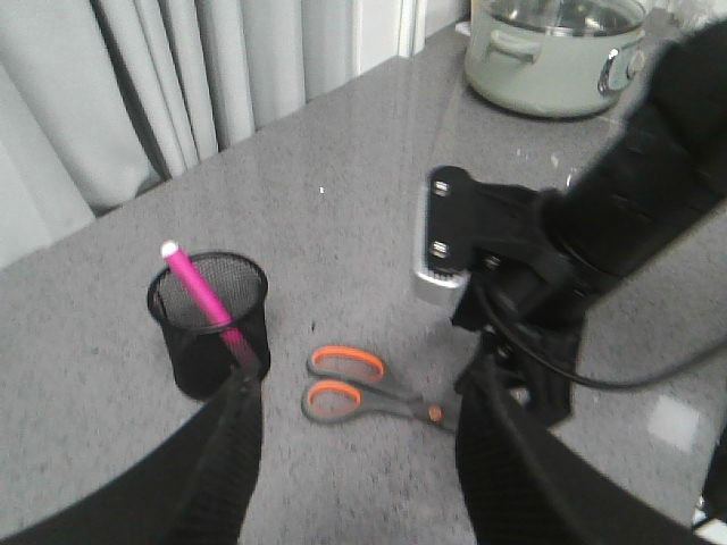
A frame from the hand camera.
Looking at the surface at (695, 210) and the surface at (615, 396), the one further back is the surface at (615, 396).
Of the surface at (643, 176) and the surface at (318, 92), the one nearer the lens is the surface at (643, 176).
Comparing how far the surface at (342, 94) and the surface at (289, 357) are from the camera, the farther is the surface at (342, 94).
